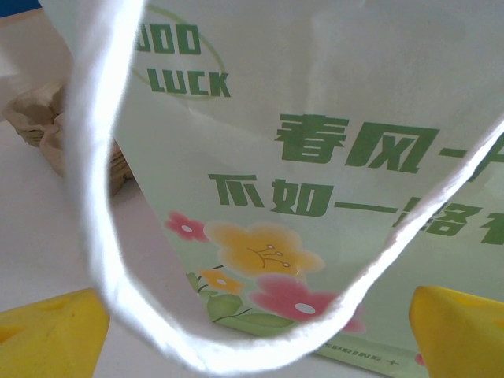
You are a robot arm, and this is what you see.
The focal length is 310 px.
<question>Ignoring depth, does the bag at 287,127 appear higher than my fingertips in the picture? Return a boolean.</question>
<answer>True</answer>
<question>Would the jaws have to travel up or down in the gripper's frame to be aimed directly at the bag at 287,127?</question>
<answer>Up</answer>
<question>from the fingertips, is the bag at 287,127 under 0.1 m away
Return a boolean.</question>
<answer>True</answer>
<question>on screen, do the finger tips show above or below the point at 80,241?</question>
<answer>Below</answer>
